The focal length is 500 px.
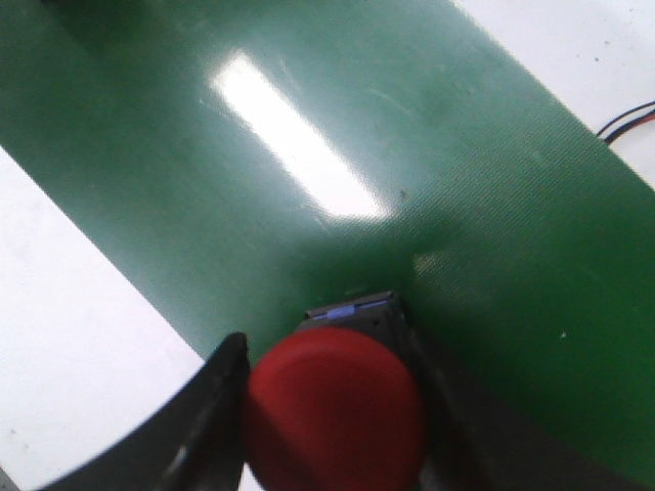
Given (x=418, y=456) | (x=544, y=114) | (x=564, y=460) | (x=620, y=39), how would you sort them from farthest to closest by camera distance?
(x=620, y=39)
(x=544, y=114)
(x=418, y=456)
(x=564, y=460)

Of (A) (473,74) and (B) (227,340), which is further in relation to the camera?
(A) (473,74)

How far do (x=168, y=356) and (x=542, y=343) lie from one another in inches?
6.96

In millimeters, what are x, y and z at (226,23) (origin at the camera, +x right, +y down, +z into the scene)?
(-35, -75, 182)

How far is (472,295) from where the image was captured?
0.171 m

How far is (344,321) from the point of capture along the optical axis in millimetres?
122

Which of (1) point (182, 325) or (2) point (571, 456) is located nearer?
(2) point (571, 456)

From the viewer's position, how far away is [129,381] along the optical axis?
0.258 meters

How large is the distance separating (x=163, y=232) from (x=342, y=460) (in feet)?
0.393

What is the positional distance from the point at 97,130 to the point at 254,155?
6.0 centimetres

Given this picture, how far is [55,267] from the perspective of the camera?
10.36 inches

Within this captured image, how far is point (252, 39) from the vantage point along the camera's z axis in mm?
180

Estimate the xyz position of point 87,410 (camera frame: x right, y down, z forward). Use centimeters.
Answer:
(-12.1, 9.1, 26.0)

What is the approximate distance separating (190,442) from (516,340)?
12.9 centimetres

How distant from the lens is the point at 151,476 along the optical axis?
6.4 cm

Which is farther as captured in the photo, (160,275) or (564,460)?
(160,275)

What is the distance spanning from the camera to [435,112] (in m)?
0.173

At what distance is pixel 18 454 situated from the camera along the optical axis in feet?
0.870

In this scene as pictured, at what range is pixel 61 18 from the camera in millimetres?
188

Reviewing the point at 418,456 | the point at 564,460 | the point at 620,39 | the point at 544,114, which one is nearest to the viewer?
the point at 564,460

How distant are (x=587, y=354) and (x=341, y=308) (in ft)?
0.288

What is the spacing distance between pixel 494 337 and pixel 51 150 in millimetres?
173

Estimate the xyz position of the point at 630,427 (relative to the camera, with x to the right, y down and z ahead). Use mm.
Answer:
(100, 63, 166)
